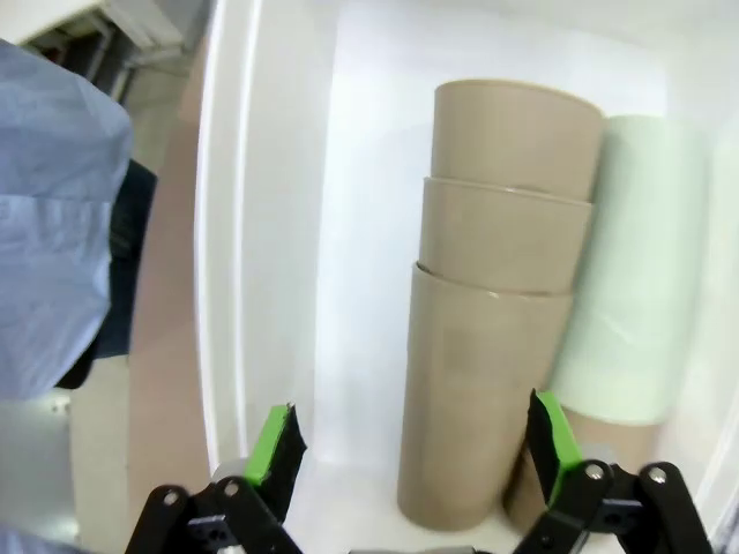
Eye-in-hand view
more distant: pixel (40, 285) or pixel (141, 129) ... pixel (141, 129)
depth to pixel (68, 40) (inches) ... 75.1
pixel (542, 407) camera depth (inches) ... 4.6
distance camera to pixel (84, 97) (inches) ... 14.4
